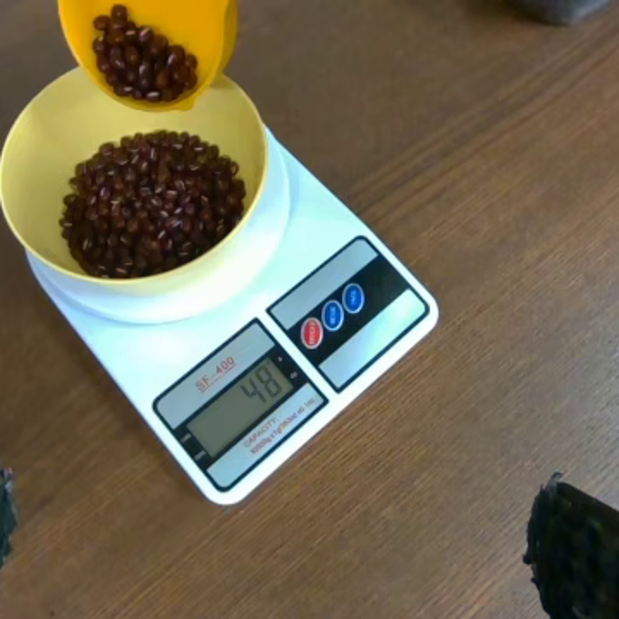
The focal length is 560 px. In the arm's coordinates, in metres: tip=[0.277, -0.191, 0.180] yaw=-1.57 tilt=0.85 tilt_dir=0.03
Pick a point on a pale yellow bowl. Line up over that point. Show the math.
Pale yellow bowl: at (74, 119)
Where the gripper would land: (290, 529)
Offset right in the image ~ -0.106 m
Offset up in the image ~ 0.188 m
Image right, in the arm's axes = (cos(yaw), sin(yaw)) = (cos(-1.57), sin(-1.57)) = (0.001, -1.000)
Image up, in the arm's axes = (-sin(yaw), cos(yaw)) = (1.000, 0.001)
Move = offset right * image right + offset up * image up = -0.106 * (0.001, -1.000) + 0.188 * (1.000, 0.001) = (0.188, 0.106) m
Target = tip + move = (0.277, -0.191) + (0.188, 0.106) = (0.465, -0.085) m
Distance to move = sqrt(0.188**2 + 0.106**2) = 0.216 m
Lined up to begin with (within 0.02 m)? 0.216 >= 0.02, so no
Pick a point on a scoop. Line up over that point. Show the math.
Scoop: at (184, 28)
Where the gripper would land: (290, 529)
Offset right in the image ~ -0.036 m
Offset up in the image ~ 0.167 m
Image right, in the arm's axes = (cos(yaw), sin(yaw)) = (cos(-1.57), sin(-1.57)) = (0.001, -1.000)
Image up, in the arm's axes = (-sin(yaw), cos(yaw)) = (1.000, 0.001)
Move = offset right * image right + offset up * image up = -0.036 * (0.001, -1.000) + 0.167 * (1.000, 0.001) = (0.167, 0.036) m
Target = tip + move = (0.277, -0.191) + (0.167, 0.036) = (0.444, -0.155) m
Distance to move = sqrt(0.167**2 + 0.036**2) = 0.171 m
Lined up to begin with (within 0.02 m)? 0.171 >= 0.02, so no
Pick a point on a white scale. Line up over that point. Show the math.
White scale: at (241, 375)
Where the gripper would land: (290, 529)
Offset right in the image ~ -0.024 m
Offset up in the image ~ 0.071 m
Image right, in the arm's axes = (cos(yaw), sin(yaw)) = (cos(-1.57), sin(-1.57)) = (0.001, -1.000)
Image up, in the arm's axes = (-sin(yaw), cos(yaw)) = (1.000, 0.001)
Move = offset right * image right + offset up * image up = -0.024 * (0.001, -1.000) + 0.071 * (1.000, 0.001) = (0.071, 0.024) m
Target = tip + move = (0.277, -0.191) + (0.071, 0.024) = (0.348, -0.167) m
Distance to move = sqrt(0.071**2 + 0.024**2) = 0.075 m
Lined up to begin with (within 0.02 m)? 0.075 >= 0.02, so no
